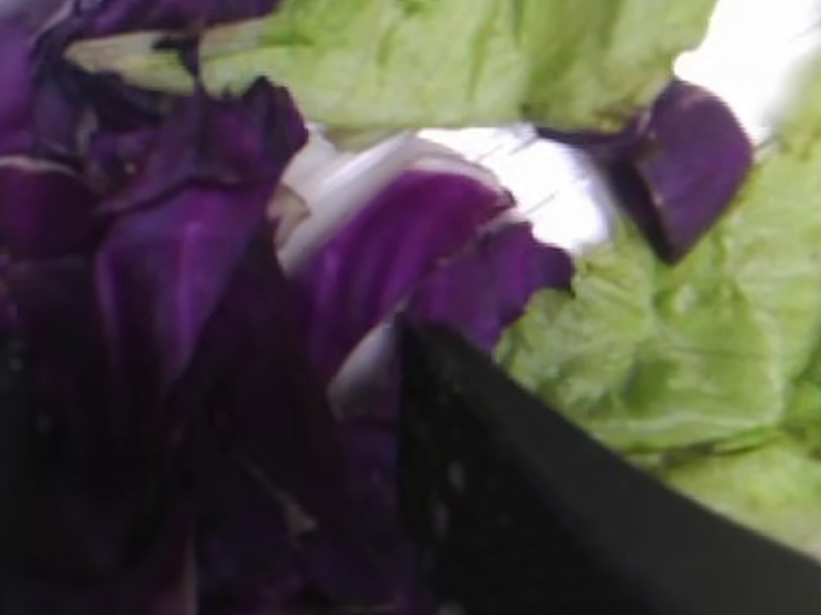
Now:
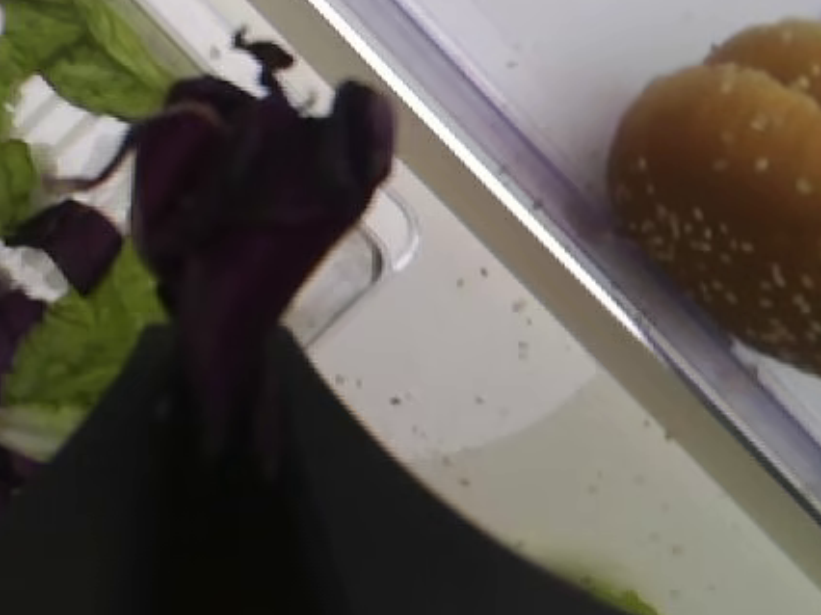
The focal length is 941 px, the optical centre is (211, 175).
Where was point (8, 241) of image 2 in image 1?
[547, 132]
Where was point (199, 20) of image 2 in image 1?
out of view
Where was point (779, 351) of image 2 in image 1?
out of view
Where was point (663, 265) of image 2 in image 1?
out of view
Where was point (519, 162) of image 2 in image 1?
out of view
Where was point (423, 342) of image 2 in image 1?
out of view
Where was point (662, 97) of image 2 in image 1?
out of view
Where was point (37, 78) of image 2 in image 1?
out of view
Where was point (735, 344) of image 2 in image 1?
out of view
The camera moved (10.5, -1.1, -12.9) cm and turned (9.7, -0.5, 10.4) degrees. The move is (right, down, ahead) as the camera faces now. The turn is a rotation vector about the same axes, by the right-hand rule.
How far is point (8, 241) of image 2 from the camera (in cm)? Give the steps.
Same point in image 1: (547, 132)
Lens distortion: small
Corrected for the turn = (547, 132) rotated by (-9.7, 0.5, -10.4) degrees = (558, 230)
Disparity in x = 558 - 8 = 550 px
Pixels from centre = 558 - 211 = 347 px
Depth = (focal length * move right - pixels from centre * move ahead) / disparity = (941 * 10.5 - 347 * (-12.9)) / 550 = (9880.5 - (-4476.3)) / 550 = 14356.8 / 550 = 26.1 cm
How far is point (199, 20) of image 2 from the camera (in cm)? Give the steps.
Same point in image 1: out of view, so can't triangulate
Estimated depth ≈ 27.4 cm
